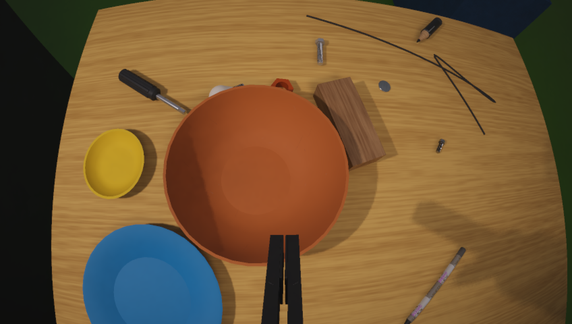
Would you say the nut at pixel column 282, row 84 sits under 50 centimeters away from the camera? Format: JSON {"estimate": true}
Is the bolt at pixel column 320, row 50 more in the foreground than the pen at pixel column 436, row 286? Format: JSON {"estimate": false}
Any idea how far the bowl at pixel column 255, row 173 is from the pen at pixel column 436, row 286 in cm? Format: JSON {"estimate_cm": 27.2}
